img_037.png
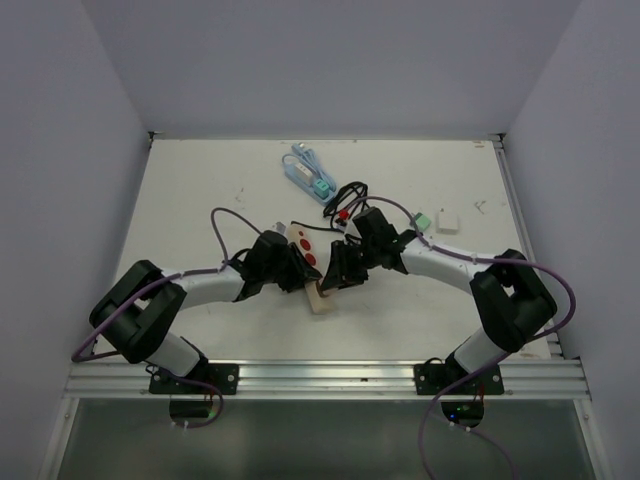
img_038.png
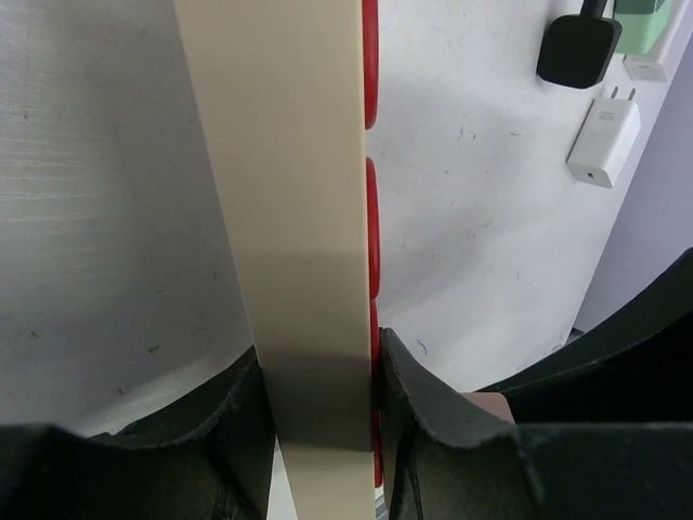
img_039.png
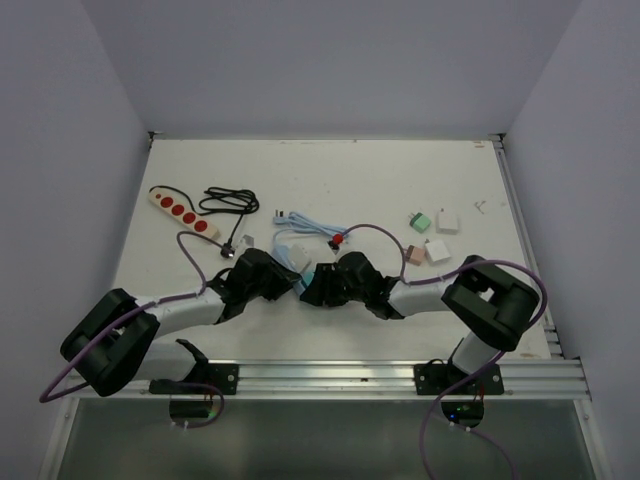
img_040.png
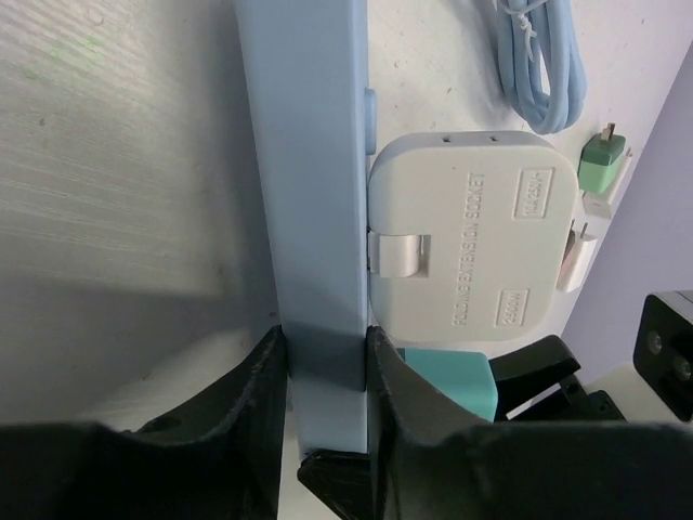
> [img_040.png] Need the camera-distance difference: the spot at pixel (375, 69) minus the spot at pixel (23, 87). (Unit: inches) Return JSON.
{"value_in": 2.8}
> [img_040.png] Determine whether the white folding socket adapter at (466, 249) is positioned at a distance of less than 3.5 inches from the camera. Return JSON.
{"value": false}
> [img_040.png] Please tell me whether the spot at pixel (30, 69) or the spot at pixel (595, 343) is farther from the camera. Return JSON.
{"value": "spot at pixel (595, 343)"}
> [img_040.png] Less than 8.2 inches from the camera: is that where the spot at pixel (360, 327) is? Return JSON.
{"value": true}
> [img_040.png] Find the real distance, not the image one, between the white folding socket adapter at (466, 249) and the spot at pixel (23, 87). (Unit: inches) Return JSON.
{"value_in": 4.5}
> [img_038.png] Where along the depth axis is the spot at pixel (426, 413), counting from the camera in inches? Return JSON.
{"value_in": 3.1}
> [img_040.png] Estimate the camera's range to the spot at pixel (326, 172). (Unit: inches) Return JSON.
{"value_in": 4.4}
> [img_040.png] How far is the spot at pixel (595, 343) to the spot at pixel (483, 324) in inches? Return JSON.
{"value_in": 26.2}
